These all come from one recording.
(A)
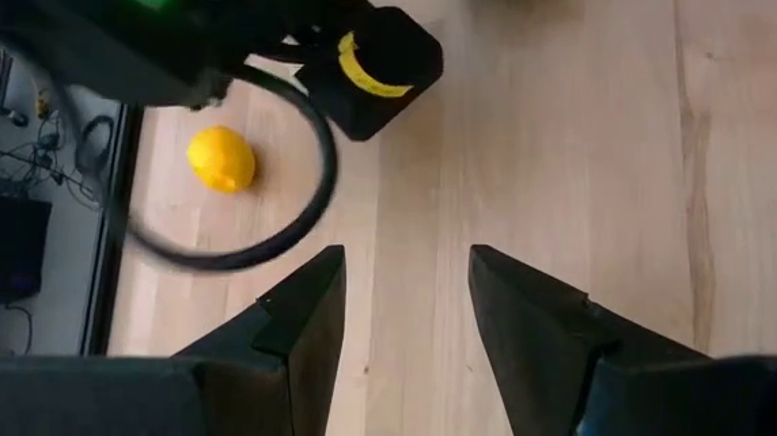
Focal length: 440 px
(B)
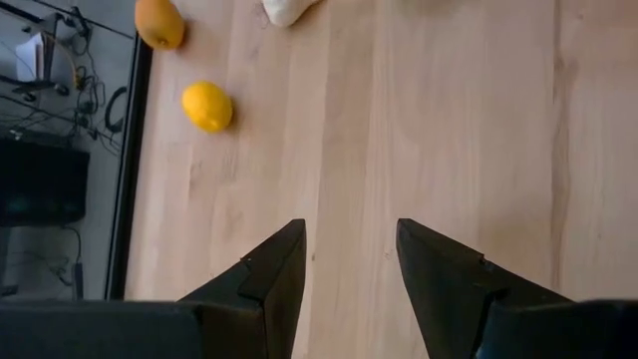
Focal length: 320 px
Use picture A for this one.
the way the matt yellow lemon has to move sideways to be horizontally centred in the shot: right.
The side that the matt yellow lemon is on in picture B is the left.
